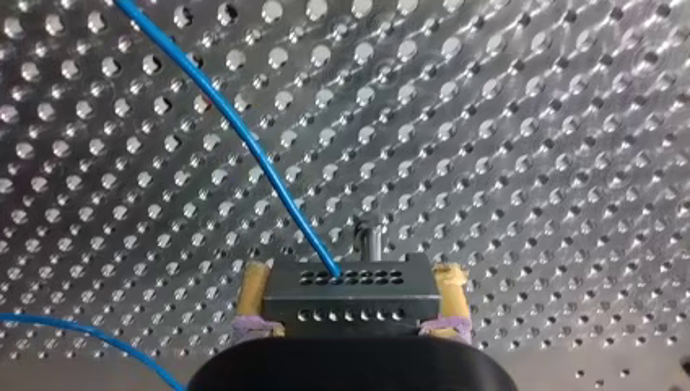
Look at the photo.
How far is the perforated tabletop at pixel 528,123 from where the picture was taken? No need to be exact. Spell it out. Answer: Two hundred forty-three millimetres.
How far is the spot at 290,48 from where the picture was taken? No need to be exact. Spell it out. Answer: Two hundred twenty-five millimetres.
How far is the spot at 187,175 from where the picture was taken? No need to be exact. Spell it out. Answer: Two hundred sixty-four millimetres.
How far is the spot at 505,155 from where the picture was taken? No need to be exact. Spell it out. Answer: Two hundred fifty millimetres.
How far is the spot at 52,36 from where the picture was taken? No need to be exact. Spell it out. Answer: Two hundred twenty-six millimetres.
